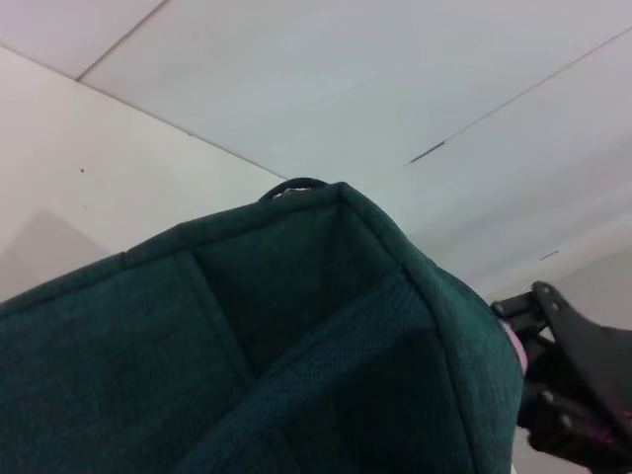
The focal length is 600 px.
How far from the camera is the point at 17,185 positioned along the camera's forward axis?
332 millimetres

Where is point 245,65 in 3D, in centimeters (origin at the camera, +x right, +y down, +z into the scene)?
(-4.8, -13.2, 45.7)

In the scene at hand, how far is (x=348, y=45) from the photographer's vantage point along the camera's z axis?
0.474 m

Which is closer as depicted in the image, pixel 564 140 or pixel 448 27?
pixel 448 27

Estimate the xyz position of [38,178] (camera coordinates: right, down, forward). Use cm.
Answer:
(-15.5, -3.6, 34.8)

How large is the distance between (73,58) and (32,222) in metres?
0.130

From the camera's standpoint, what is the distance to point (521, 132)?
28.37 inches

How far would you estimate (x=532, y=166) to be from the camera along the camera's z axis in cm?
82.5

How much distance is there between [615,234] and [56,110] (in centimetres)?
128.2

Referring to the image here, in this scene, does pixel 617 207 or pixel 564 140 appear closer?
pixel 564 140

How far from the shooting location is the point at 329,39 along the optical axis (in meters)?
0.461

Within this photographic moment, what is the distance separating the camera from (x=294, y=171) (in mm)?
625

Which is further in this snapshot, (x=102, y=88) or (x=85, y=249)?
(x=102, y=88)

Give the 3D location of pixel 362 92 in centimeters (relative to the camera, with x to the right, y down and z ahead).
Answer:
(4.8, -13.2, 53.7)

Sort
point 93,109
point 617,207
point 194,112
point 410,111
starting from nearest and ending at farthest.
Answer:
point 93,109, point 194,112, point 410,111, point 617,207

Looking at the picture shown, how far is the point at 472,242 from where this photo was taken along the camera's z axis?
1.049 m

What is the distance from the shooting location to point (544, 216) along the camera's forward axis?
1.054 meters

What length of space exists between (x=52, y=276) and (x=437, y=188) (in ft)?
1.832

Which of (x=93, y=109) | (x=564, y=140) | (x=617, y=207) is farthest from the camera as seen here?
(x=617, y=207)

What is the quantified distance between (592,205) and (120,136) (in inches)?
36.41

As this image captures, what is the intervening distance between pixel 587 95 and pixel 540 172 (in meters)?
0.181

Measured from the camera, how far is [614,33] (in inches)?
23.18

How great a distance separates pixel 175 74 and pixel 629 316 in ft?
4.877
